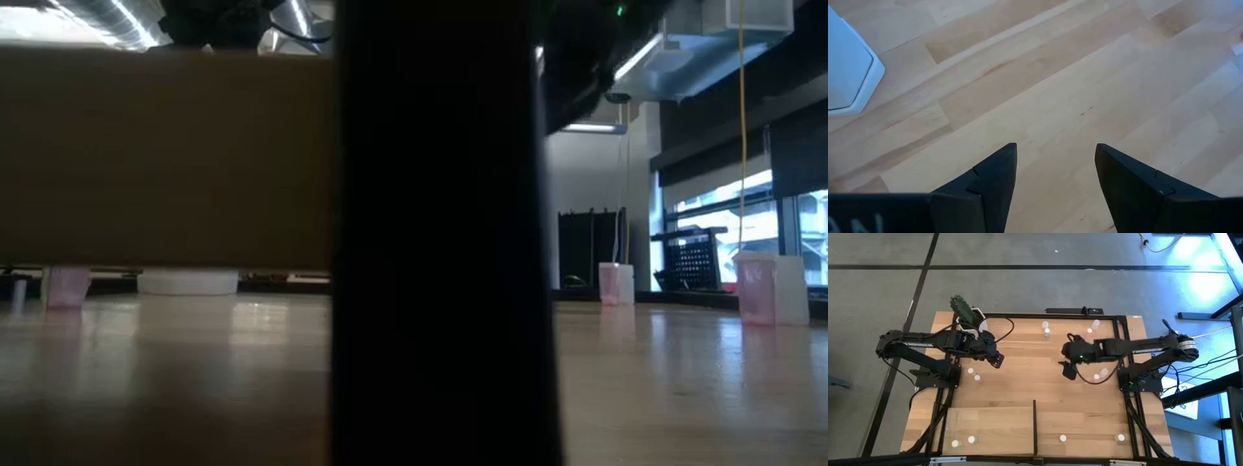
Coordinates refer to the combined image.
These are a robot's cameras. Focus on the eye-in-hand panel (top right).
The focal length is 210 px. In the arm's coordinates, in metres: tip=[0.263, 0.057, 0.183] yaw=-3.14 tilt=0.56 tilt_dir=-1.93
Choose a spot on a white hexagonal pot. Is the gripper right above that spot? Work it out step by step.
White hexagonal pot: at (844, 72)
Going straight down, the gripper lands at: (1015, 155)
Error right in the image: about -0.191 m
Error up in the image: about 0.086 m
Image right, in the arm's axes = (cos(yaw), sin(yaw)) = (cos(-3.14), sin(-3.14)) = (-1.000, -0.002)
Image up, in the arm's axes = (-sin(yaw), cos(yaw)) = (0.002, -1.000)
Move = error right * image right + error up * image up = -0.191 * (-1.000, -0.002) + 0.086 * (0.002, -1.000) = (0.191, -0.086) m
Goal = tip + move = (0.263, 0.057) + (0.191, -0.086) = (0.454, -0.029) m
Distance to move = sqrt(0.191^2 + (-0.086)^2) = 0.209 m
Lined up (within 0.02 m)? 0.209 >= 0.02, so no
